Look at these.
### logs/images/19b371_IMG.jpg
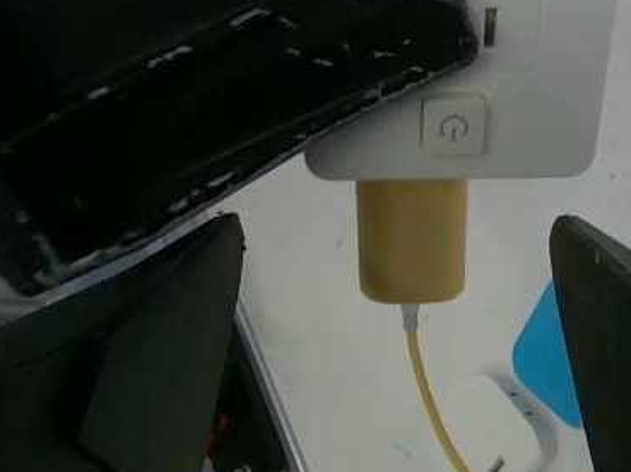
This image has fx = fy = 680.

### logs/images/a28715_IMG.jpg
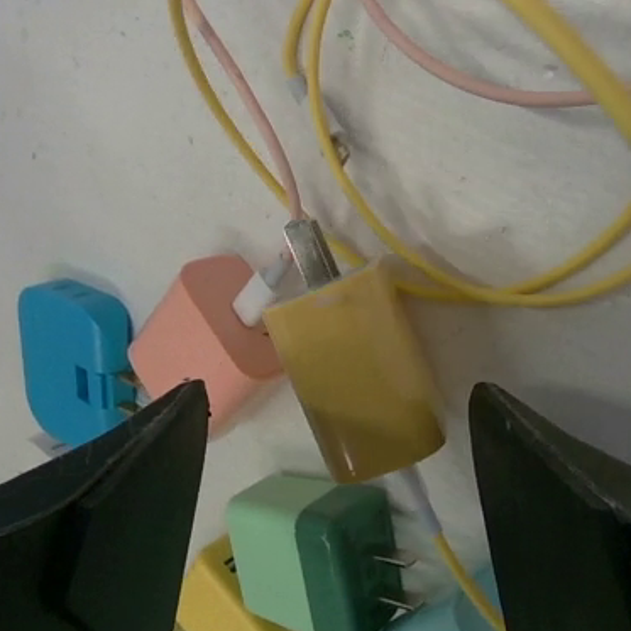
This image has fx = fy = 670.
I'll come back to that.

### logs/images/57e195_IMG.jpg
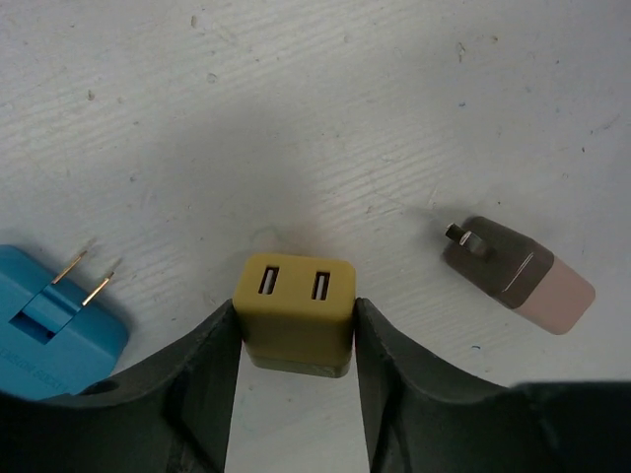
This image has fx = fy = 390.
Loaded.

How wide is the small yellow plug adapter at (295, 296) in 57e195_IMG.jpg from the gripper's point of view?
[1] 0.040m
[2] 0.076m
1
